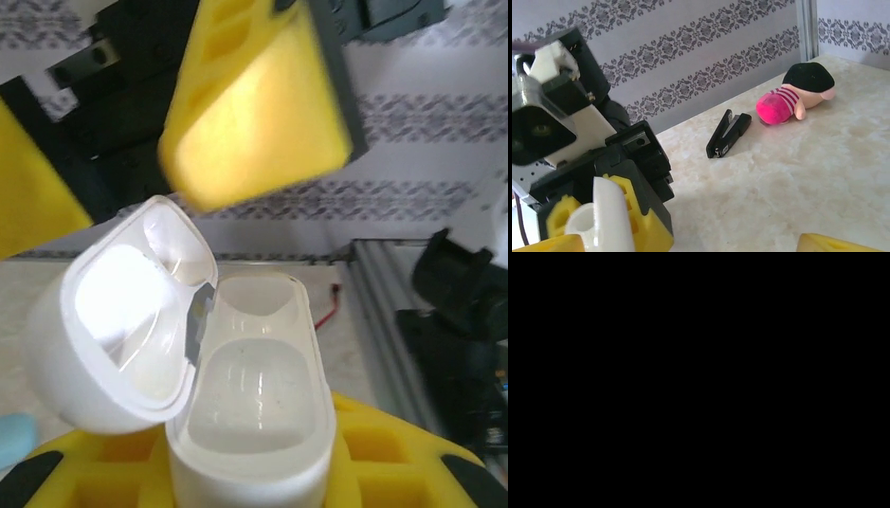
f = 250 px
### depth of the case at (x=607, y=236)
99 millimetres from the camera.

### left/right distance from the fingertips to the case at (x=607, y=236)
Approximately 33 millimetres left.

